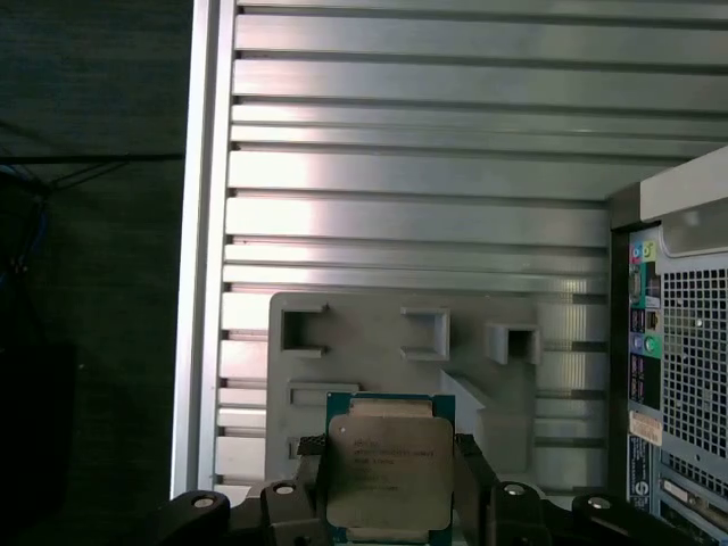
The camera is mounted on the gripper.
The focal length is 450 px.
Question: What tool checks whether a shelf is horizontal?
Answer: A spirit level

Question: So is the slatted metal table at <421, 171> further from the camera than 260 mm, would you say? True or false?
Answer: True.

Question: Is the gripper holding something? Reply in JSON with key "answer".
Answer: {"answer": "yes"}

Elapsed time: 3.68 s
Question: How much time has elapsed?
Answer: The elapsed time is 3.68 s.

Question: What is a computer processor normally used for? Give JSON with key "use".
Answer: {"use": "running a computer's instructions and calculations"}

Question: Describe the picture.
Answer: A black gripper holds a computer processor above a grey plastic holder on a ridged metal surface, with part of a computer case at the right.

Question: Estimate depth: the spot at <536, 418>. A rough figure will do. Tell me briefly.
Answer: Looks like 371 mm.

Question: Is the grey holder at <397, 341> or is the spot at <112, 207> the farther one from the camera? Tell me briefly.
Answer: The spot at <112, 207>, I'd say.

